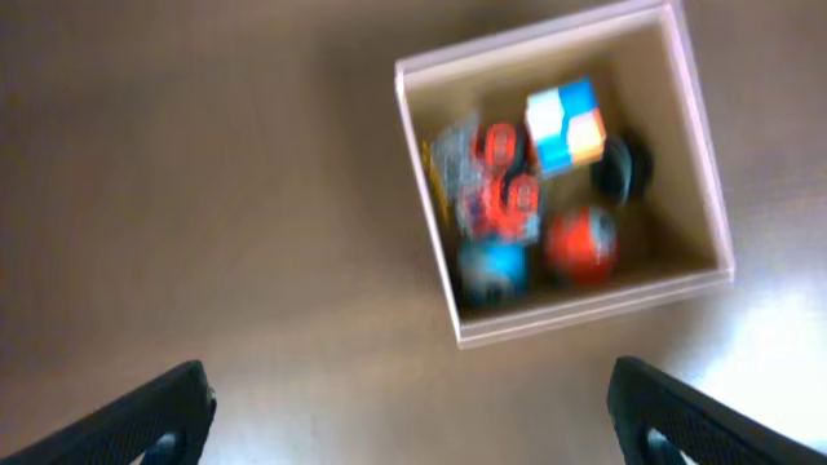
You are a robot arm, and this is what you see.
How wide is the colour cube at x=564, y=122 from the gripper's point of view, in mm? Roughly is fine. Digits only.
55
